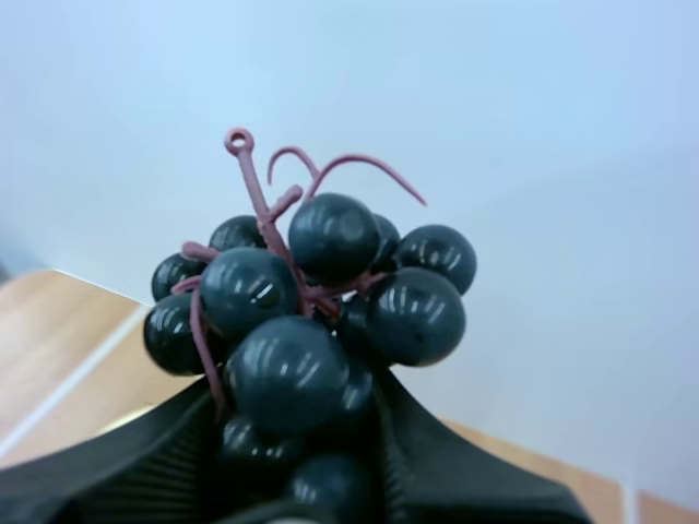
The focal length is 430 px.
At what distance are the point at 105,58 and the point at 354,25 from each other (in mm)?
220

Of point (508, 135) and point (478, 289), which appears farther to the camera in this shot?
point (478, 289)

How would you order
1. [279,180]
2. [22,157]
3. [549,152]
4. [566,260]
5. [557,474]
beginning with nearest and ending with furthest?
[549,152] → [566,260] → [279,180] → [557,474] → [22,157]

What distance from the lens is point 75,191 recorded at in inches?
19.16

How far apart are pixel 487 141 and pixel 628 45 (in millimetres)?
80

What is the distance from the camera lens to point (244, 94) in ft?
0.99

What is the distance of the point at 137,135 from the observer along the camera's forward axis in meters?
0.38

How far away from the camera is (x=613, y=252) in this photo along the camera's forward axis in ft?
0.88

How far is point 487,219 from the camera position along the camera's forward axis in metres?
0.29

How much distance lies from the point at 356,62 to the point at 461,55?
0.06m

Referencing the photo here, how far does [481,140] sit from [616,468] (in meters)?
0.37

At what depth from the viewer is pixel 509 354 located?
0.37 meters

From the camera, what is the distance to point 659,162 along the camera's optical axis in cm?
22.3

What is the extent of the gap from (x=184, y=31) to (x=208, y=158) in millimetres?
102

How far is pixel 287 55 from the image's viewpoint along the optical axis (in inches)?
10.57

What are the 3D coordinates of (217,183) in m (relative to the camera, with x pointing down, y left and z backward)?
(-0.074, 0.120, -0.377)

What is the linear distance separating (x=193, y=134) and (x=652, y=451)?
19.08 inches

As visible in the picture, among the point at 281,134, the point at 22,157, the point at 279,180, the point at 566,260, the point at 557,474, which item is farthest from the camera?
the point at 22,157

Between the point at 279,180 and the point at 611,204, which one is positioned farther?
the point at 279,180

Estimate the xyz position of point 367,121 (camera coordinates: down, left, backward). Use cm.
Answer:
(-9.5, -1.0, -27.7)

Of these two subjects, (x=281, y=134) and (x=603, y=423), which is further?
(x=603, y=423)

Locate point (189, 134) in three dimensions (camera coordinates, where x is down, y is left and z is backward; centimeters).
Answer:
(-11.0, 13.6, -35.1)

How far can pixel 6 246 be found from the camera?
688 millimetres
